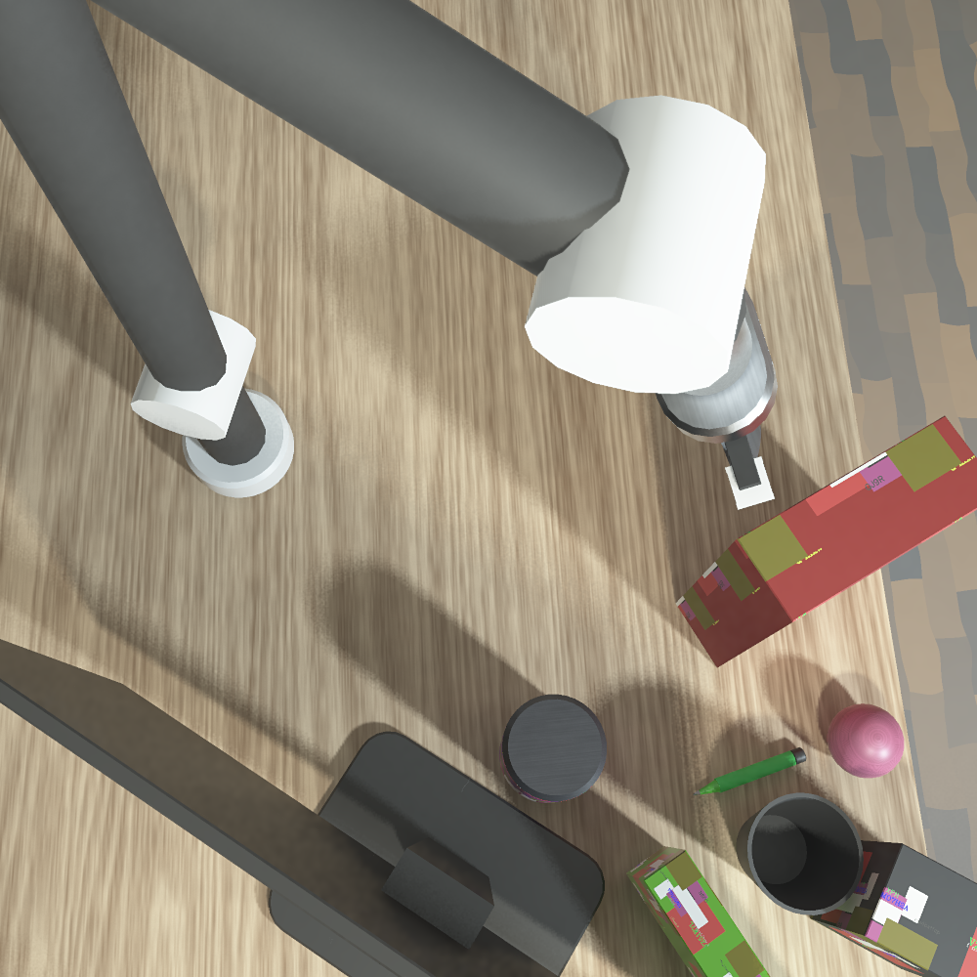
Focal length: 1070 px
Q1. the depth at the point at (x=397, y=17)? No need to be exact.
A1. about 13 inches

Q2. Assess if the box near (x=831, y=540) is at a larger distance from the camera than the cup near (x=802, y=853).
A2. no

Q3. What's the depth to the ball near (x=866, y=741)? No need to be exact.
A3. about 32 inches

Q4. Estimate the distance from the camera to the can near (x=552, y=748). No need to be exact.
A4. about 30 inches

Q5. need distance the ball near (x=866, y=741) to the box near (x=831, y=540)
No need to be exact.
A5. about 8 inches

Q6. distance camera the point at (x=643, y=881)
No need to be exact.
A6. about 30 inches

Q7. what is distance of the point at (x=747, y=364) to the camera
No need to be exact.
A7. about 19 inches

